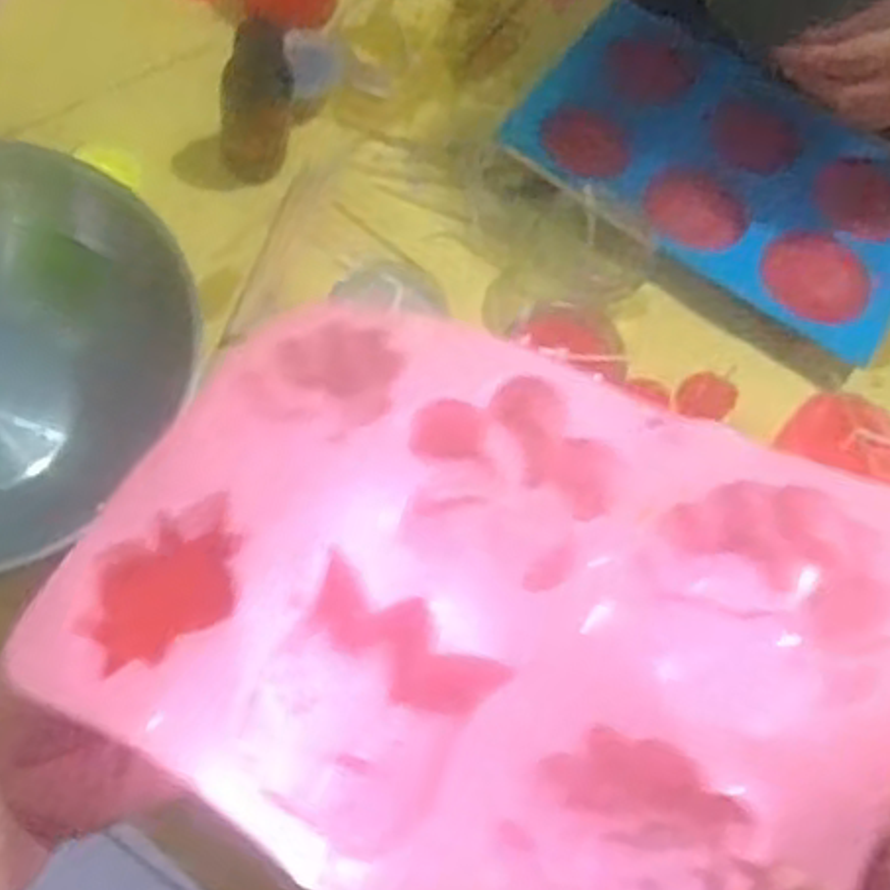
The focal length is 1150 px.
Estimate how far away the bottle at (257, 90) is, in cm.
71.6
